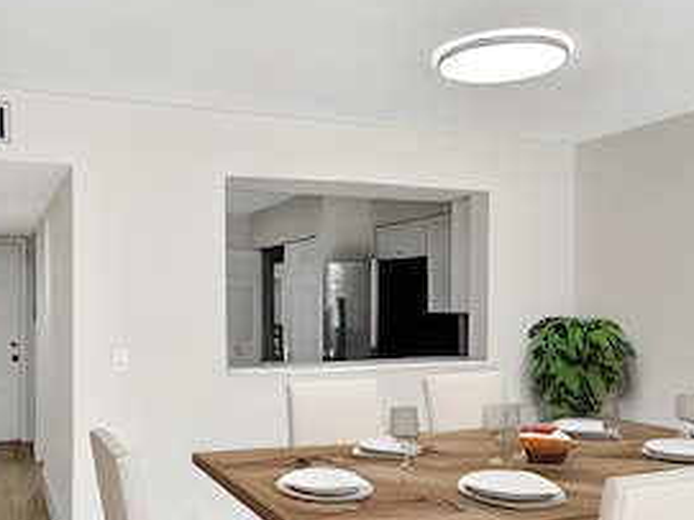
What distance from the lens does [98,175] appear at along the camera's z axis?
378 centimetres

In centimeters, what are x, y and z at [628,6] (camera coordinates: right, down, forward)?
(94, -85, 280)

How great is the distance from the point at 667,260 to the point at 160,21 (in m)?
3.06

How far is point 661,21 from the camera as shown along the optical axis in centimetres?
296

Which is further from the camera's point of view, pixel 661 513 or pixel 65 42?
pixel 65 42

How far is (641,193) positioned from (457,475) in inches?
110

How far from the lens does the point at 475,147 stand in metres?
4.82

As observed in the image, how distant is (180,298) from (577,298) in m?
2.55

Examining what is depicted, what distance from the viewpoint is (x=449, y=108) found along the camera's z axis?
417 centimetres

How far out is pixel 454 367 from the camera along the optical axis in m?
4.72

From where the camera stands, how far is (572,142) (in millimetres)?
5105

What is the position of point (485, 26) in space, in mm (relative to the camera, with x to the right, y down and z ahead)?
(484, -825, 2921)

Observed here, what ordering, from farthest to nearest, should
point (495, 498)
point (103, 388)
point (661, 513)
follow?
point (103, 388)
point (495, 498)
point (661, 513)

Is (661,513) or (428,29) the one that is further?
(428,29)

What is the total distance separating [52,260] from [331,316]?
269cm

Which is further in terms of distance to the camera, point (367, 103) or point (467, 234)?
point (467, 234)

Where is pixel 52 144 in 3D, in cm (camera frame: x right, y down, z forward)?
(-140, -54, 368)

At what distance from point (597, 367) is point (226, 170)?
7.75ft

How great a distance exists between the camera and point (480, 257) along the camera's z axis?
4929 mm

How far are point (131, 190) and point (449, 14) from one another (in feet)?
6.00

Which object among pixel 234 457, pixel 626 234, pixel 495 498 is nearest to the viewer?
pixel 495 498

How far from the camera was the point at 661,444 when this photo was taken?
9.00ft

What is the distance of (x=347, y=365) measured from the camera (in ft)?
14.5
